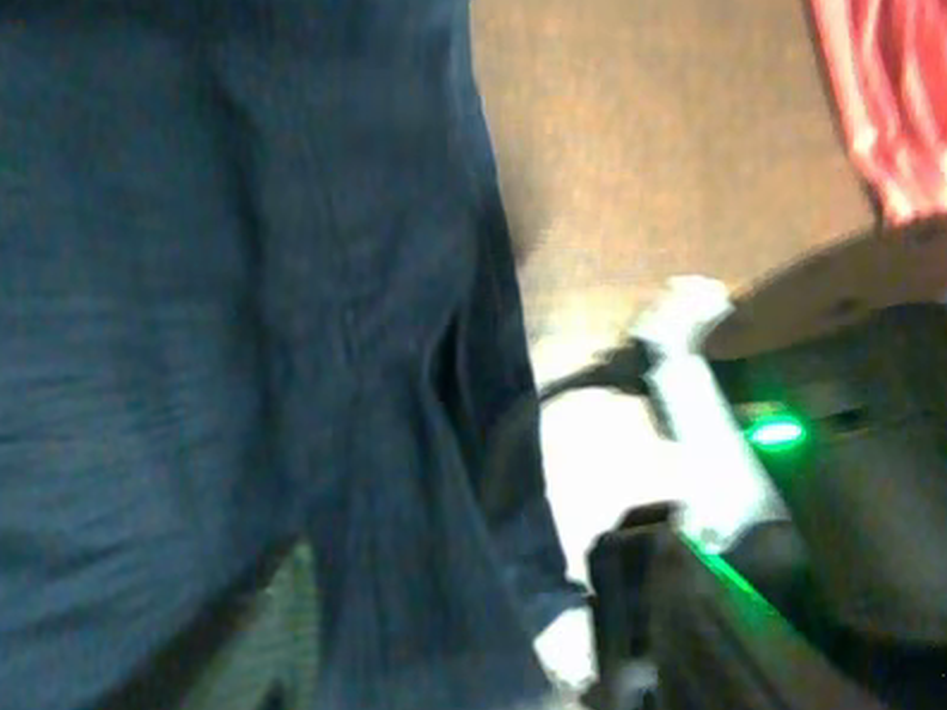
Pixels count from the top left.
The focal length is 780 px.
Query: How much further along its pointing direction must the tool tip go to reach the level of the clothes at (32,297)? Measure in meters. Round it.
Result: 0.13
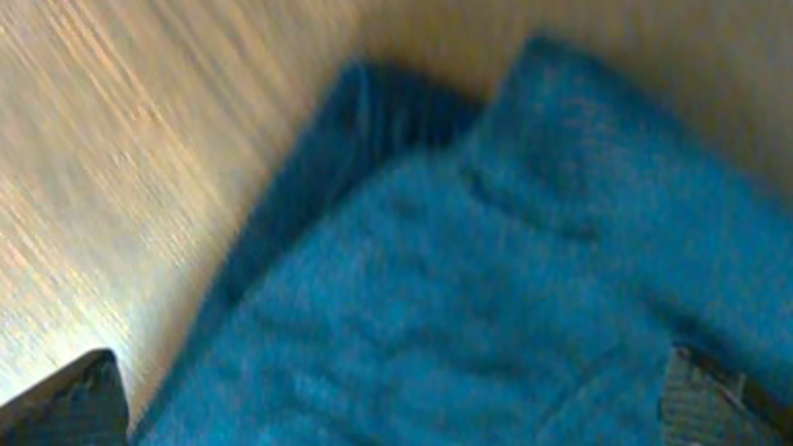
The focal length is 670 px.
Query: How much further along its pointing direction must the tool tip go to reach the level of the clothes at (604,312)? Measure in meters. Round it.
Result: 0.11
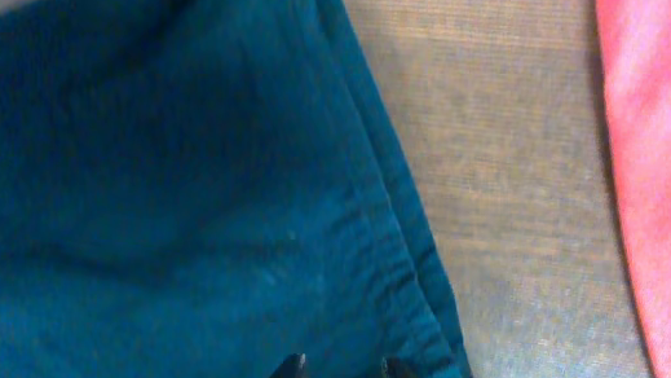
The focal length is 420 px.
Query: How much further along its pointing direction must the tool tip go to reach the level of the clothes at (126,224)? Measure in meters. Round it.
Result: 0.13
